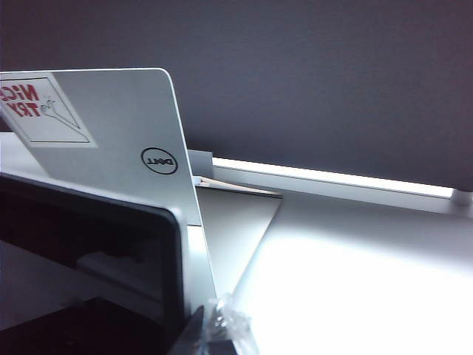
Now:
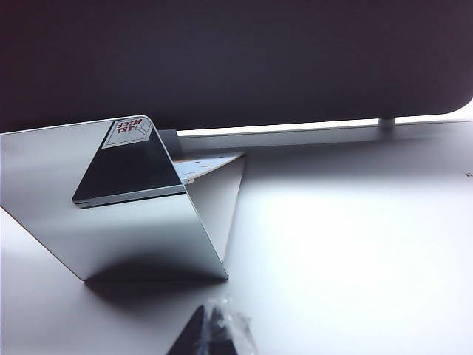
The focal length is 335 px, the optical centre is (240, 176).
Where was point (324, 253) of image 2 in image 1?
[359, 334]
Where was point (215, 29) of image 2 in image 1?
[280, 48]
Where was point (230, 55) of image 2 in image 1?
[290, 80]
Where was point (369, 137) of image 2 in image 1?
[439, 209]
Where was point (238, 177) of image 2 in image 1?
[267, 219]
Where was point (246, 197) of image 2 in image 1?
[271, 239]
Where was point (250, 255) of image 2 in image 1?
[260, 311]
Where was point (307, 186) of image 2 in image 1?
[350, 245]
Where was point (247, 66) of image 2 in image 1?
[307, 95]
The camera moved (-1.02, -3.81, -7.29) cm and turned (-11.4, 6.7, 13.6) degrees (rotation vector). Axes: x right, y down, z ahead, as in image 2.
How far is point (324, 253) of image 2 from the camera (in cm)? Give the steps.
In image 1: (359, 334)
Lens distortion: small
Corrected for the turn = (359, 334) rotated by (11.4, -6.7, -13.6) degrees = (334, 231)
Shift in y = 231 - 253 = -22 px
Pixels from centre = 231 - 176 = 55 px
Depth = (focal length · move down - pixels from centre · move ahead) / shift = (335 · (-3.81) - 55 · (-7.29)) / (-22) = (-1276.35 - (-400.95)) / (-22) = -875.4 / (-22) = 39.8 cm
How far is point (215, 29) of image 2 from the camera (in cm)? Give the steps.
In image 1: (280, 48)
Lens distortion: small
Corrected for the turn = (280, 48) rotated by (11.4, -6.7, -13.6) degrees = (200, -37)
Shift in y = -37 - 29 = -66 px
Pixels from centre = -37 - 176 = -213 px
Depth = (focal length · move down - pixels from centre · move ahead) / shift = (335 · (-3.81) - (-213) · (-7.29)) / (-66) = (-1276.35 - 1552.77) / (-66) = -2829.12 / (-66) = 42.9 cm
